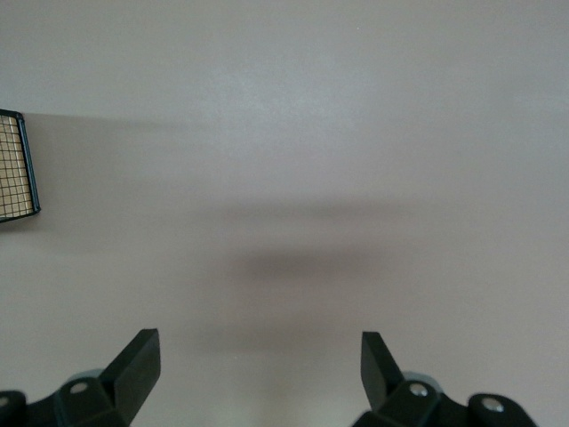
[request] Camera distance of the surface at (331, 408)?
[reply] 62.0 cm
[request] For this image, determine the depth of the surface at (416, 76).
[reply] 51.8 cm
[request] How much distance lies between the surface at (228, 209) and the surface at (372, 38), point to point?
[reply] 33.9 cm
